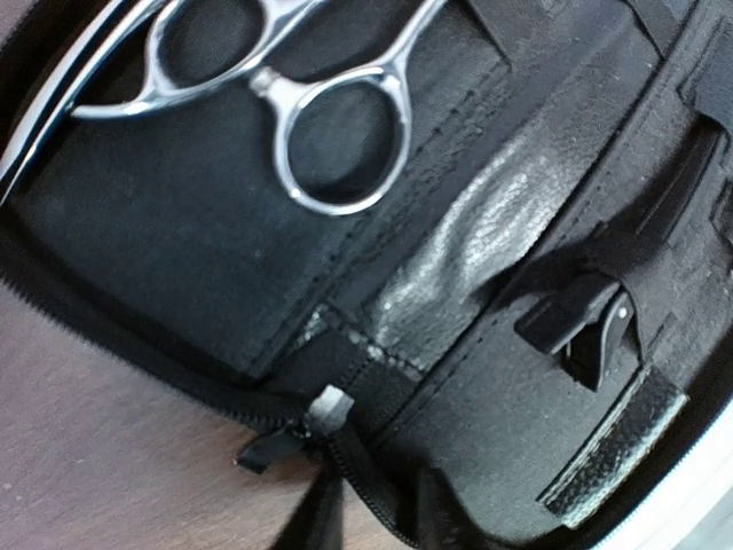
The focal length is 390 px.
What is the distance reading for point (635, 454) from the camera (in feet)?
0.408

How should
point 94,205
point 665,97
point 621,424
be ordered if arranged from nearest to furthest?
1. point 94,205
2. point 665,97
3. point 621,424

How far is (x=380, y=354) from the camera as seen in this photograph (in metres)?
0.086

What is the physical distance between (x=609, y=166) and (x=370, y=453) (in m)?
0.099

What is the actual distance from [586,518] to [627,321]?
107 mm

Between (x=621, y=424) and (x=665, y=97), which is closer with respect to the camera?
(x=665, y=97)

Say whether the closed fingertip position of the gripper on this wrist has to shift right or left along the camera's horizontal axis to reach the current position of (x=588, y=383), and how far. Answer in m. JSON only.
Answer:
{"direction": "right", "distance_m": 0.053}

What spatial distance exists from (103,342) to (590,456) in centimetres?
15.4

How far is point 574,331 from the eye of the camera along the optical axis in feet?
0.258

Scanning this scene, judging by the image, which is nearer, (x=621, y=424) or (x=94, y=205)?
(x=94, y=205)

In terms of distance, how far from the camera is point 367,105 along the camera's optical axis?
7.2 centimetres

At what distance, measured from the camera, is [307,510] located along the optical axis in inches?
2.83

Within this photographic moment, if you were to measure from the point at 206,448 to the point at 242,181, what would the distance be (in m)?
0.068

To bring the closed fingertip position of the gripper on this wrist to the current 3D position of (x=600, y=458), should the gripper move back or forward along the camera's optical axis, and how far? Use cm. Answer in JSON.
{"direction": "forward", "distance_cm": 2.6}

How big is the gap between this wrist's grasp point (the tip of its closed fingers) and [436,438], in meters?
0.020

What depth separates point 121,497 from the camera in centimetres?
8.8

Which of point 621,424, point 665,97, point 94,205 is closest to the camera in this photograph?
point 94,205

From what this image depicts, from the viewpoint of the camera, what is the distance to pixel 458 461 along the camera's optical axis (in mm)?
100

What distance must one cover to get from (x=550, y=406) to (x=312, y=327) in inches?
2.90

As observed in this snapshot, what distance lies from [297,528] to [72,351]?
69 millimetres

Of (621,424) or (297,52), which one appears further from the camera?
(621,424)

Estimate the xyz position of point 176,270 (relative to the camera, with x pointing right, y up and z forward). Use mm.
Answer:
(-41, 3, 72)

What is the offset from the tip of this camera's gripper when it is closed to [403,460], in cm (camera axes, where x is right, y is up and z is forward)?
(0.6, 0.7, 0.2)

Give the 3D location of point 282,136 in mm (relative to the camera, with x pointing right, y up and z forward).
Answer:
(-18, 29, 68)

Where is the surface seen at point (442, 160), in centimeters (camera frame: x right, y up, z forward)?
(1.4, 2.7, 7.9)

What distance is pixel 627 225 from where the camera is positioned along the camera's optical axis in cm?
9.1

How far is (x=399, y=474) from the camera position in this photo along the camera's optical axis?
0.096 m
